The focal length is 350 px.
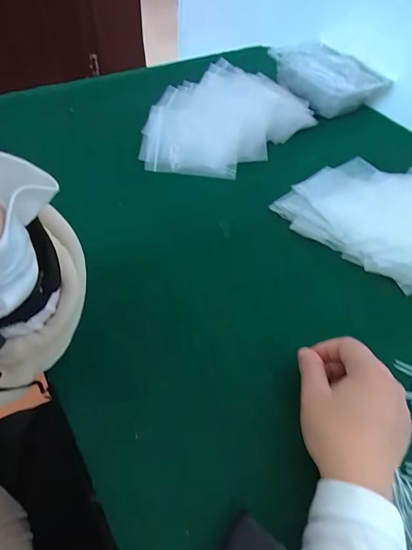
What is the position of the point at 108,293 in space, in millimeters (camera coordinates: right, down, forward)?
(-166, 32, 591)

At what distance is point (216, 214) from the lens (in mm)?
489

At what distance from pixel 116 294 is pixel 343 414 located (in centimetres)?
42.9

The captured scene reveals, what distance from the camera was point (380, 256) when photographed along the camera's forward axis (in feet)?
1.214

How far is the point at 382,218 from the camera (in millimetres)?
398

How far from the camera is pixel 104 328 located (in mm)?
588

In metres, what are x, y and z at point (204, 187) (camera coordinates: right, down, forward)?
(-0.002, -0.119, 0.472)

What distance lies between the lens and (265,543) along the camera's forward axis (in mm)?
194

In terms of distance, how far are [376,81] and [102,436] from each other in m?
0.717

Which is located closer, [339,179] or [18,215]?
[18,215]

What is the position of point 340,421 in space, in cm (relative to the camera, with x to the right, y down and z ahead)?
(9.0, 9.8, 23.3)

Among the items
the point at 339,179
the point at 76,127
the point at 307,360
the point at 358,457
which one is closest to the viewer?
the point at 358,457

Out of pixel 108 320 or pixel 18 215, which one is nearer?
pixel 18 215

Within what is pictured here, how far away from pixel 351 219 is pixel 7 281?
0.369m

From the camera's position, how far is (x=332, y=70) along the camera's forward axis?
546mm

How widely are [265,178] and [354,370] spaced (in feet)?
0.979

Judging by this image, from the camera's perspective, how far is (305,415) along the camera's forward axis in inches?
9.66

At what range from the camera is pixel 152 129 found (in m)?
0.468

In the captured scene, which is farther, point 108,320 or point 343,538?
point 108,320

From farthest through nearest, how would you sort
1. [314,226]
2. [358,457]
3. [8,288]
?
[314,226]
[358,457]
[8,288]

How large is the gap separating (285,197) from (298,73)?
0.877ft

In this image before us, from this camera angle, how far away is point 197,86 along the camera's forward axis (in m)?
0.486

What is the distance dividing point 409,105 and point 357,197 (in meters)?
0.859
